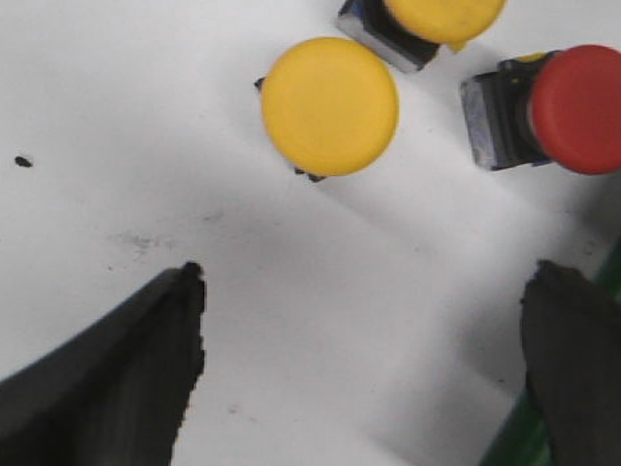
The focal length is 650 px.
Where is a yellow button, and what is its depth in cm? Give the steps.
Pixel: (330, 103)
Edges: (329, 38), (329, 175)
Span in pixels = 175 - 38 = 137 px
True span ≈ 3.8 cm
Distance from the camera = focal length * true span / span in pixels = 650 * 3.8 / 137 = 18.0 cm
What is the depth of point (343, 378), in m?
0.260
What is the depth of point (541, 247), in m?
0.274
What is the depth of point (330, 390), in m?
0.259
